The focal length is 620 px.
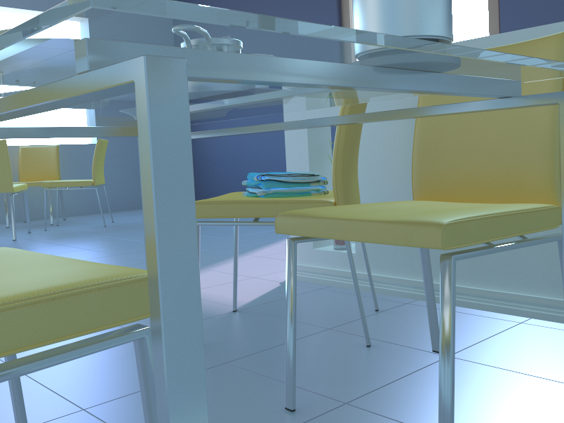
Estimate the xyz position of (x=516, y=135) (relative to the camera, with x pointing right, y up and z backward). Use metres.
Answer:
(0.46, 0.15, -1.20)

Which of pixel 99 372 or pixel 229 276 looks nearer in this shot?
pixel 99 372

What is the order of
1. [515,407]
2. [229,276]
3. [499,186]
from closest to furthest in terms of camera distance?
[515,407] → [499,186] → [229,276]

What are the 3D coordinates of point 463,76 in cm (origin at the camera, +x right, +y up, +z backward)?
(23, 17, -79)

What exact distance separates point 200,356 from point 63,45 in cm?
26

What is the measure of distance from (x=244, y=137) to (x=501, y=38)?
4.56 meters

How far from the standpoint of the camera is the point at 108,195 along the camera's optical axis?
6.49 metres

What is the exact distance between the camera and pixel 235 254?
6.47 feet

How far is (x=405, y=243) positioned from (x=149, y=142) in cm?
60

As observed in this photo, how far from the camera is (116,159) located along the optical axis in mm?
6539

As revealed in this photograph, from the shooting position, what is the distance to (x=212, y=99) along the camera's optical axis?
0.97m

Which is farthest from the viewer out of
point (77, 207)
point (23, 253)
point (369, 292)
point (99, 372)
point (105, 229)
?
point (77, 207)

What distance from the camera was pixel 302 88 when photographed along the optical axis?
870mm

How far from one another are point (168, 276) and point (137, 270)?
0.69 ft

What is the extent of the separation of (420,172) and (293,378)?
527 millimetres

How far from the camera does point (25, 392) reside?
140 centimetres

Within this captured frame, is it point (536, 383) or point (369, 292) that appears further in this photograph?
point (369, 292)

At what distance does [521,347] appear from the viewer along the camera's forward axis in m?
1.47

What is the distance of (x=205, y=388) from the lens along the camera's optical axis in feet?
1.44

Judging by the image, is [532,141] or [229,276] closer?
[532,141]

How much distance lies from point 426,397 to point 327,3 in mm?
4464

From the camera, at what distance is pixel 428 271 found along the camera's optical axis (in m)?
1.43

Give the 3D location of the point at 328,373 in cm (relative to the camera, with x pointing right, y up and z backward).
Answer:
(10, -36, -139)
